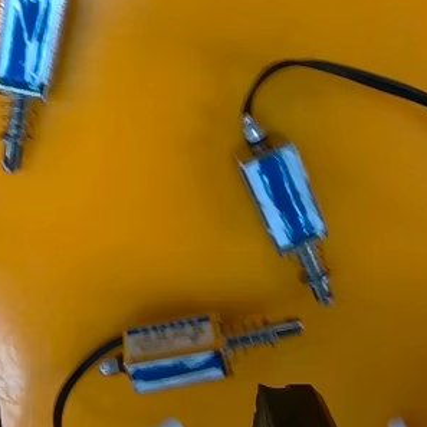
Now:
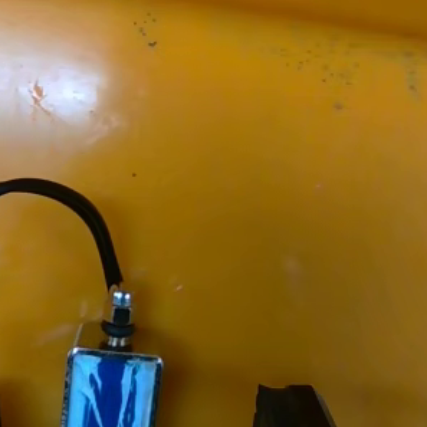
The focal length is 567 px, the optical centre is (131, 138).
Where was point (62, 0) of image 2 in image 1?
out of view
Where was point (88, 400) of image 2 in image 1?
[16, 10]
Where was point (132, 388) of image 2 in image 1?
[46, 6]
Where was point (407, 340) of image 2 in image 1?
[247, 12]
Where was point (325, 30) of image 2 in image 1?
out of view
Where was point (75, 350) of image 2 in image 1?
out of view
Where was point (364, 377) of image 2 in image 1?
[213, 35]
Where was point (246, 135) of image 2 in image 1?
out of view
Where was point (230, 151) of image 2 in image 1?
out of view
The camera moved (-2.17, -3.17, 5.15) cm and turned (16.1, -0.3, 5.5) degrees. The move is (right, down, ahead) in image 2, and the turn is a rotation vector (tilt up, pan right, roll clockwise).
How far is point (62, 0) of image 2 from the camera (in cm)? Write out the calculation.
In image 1: out of view, so can't triangulate
Estimated depth ≈ 11.0 cm
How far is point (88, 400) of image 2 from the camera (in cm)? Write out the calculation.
In image 1: (16, 10)
Lens distortion: small
Corrected for the turn = (16, 10) rotated by (-16.1, 0.3, -5.5) degrees = (17, 182)
Disparity in y = 182 - 400 = -218 px
Pixels from centre = 182 - 138 = 44 px
Depth = (focal length · move down - pixels from centre · move ahead) / disparity = (567 · (-3.17) - 44 · 5.15) / (-218) = (-1797.39 - 226.6) / (-218) = -2023.99 / (-218) = 9.3 cm
